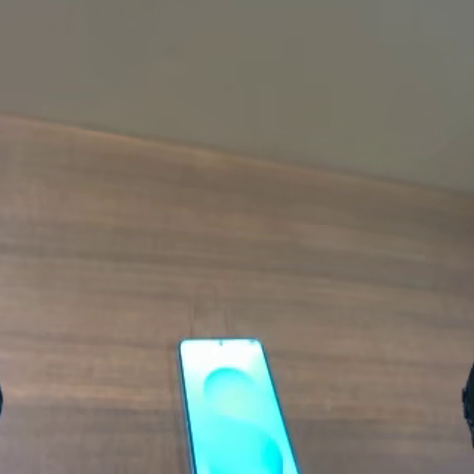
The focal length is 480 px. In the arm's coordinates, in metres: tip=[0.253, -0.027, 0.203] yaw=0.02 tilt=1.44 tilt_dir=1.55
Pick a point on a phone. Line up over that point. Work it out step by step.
Phone: at (240, 443)
Where the gripper would land: below the image
Error right in the image ~ 0.061 m
Error up in the image ~ 0.117 m
Image right, in the arm's axes = (cos(yaw), sin(yaw)) = (cos(0.02), sin(0.02)) = (1.000, 0.020)
Image up, in the arm's axes = (-sin(yaw), cos(yaw)) = (-0.020, 1.000)
Move = error right * image right + error up * image up = 0.061 * (1.000, 0.020) + 0.117 * (-0.020, 1.000) = (0.059, 0.118) m
Target = tip + move = (0.253, -0.027) + (0.059, 0.118) = (0.312, 0.091) m
Distance to move = sqrt(0.059**2 + 0.118**2) = 0.132 m
Lined up before the move (within 0.02 m)? 0.132 >= 0.02, so no
